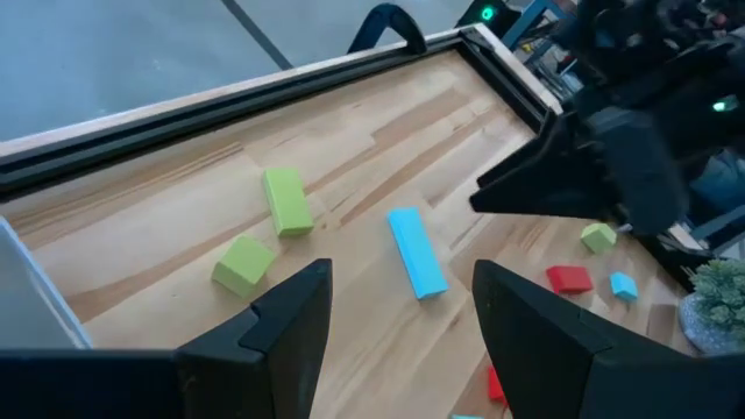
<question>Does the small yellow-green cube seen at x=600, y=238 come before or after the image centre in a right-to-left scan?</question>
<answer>Before</answer>
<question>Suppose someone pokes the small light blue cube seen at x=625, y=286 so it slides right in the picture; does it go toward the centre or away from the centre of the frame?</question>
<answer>Away from the centre</answer>
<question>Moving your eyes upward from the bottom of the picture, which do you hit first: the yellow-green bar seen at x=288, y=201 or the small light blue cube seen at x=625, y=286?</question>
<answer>The small light blue cube</answer>
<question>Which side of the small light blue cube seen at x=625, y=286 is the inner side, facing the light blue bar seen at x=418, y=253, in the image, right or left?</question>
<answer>Left</answer>
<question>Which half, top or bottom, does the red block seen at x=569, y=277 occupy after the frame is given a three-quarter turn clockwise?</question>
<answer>Top</answer>
